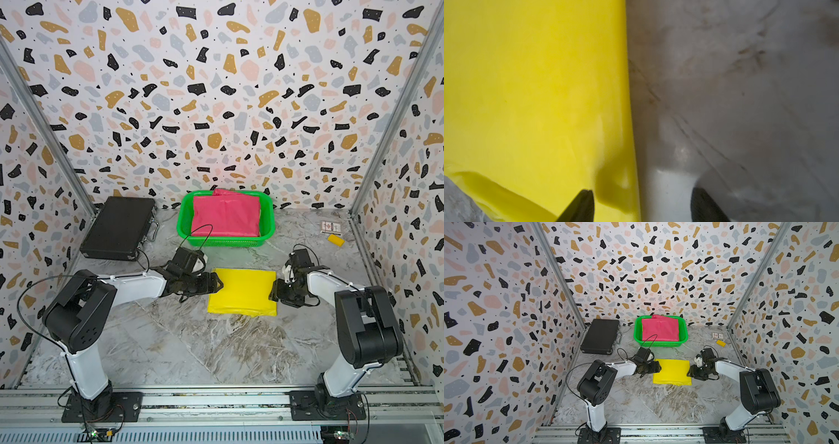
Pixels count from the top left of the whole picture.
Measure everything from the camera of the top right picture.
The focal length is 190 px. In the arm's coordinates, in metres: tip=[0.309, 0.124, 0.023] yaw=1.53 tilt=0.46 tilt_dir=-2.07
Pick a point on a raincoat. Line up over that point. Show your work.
Raincoat: pixel (511, 57)
Where the gripper would land: (652, 185)
Offset right in the image ≈ -0.079 m
Offset up in the image ≈ 0.064 m
Image right, in the arm's axes = (cos(yaw), sin(yaw)) = (cos(1.53), sin(1.53)) = (0.041, 0.999)
Image up, in the arm's axes = (-sin(yaw), cos(yaw)) = (-0.999, 0.041)
Move = offset right × image right + offset up × image up = -0.079 × (0.041, 0.999) + 0.064 × (-0.999, 0.041) = (-0.067, -0.076) m
Goal = tip + move = (0.309, 0.124) + (-0.067, -0.076) = (0.242, 0.048) m
Length of the move = √((-0.067)² + (-0.076)²) = 0.101 m
Lined up to begin with (within 0.02 m)? 0.101 ≥ 0.02, so no
